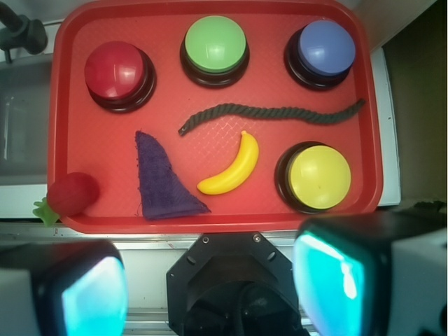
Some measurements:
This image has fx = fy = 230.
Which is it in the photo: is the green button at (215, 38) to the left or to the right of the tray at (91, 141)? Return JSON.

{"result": "right"}

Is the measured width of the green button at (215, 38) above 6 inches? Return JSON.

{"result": false}

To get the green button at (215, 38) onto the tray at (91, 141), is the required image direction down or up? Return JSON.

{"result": "down"}

